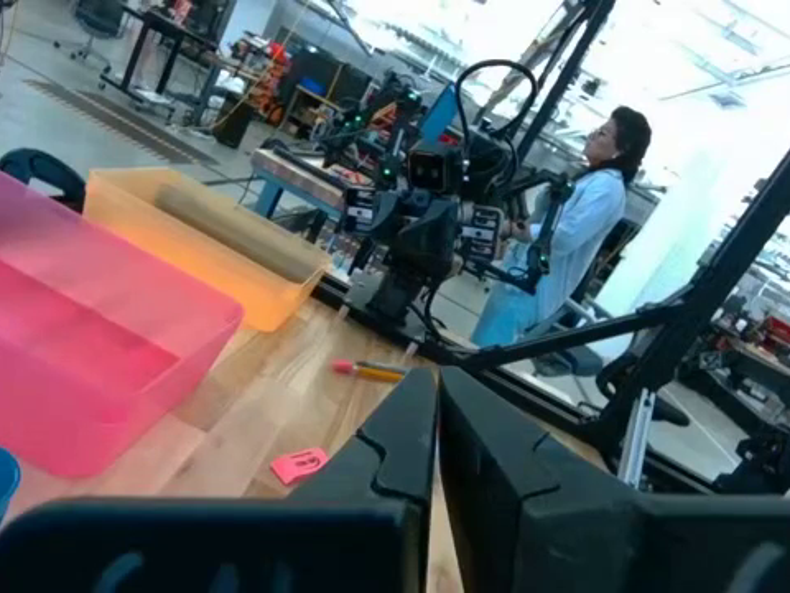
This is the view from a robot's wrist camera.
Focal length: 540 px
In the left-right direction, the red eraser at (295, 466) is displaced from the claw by 8.6 cm to the left.
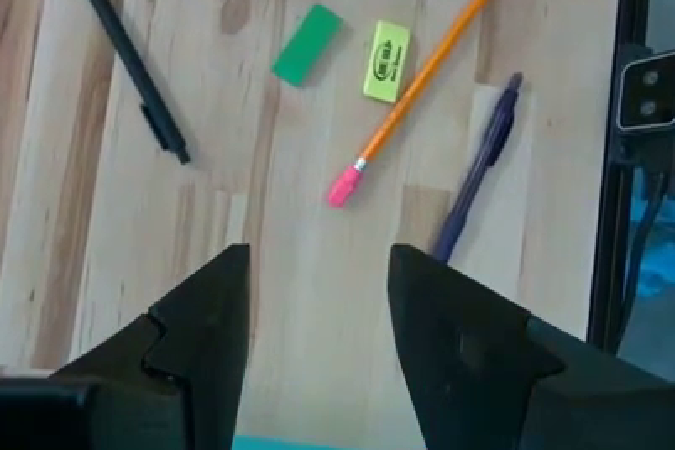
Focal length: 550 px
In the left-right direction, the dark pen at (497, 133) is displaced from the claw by 12.5 cm to the right.
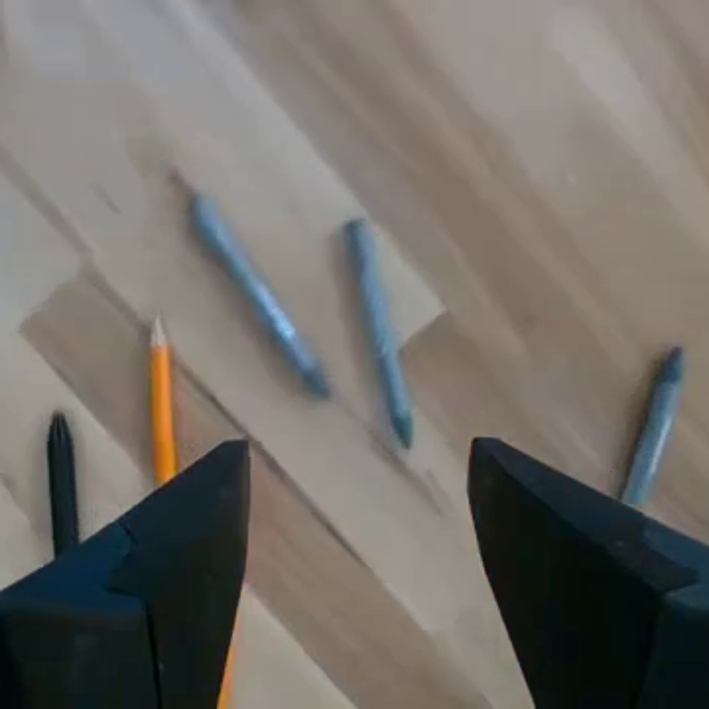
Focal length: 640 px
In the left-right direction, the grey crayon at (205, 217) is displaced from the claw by 4.9 cm to the left.
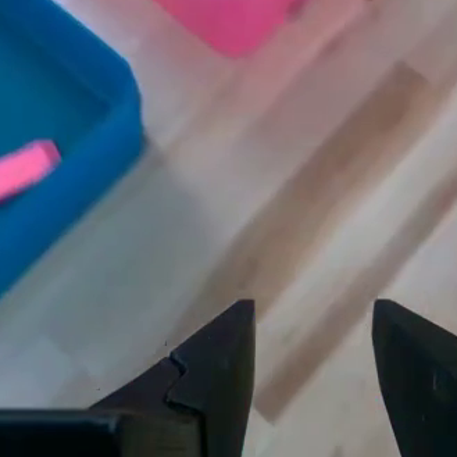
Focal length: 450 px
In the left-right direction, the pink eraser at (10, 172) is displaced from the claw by 16.9 cm to the left.
